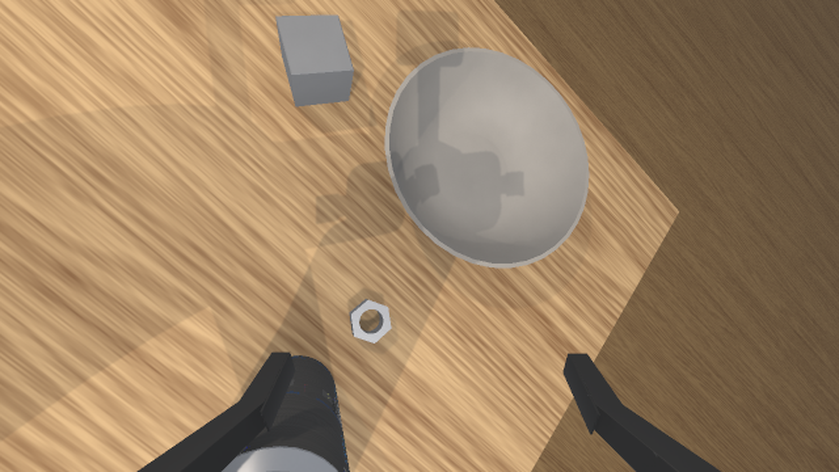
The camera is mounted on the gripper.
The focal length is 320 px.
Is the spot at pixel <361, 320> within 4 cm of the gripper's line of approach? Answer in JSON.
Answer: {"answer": false}
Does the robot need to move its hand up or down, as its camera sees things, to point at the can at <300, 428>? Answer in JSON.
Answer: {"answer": "down"}
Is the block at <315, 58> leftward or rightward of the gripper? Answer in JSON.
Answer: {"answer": "left"}
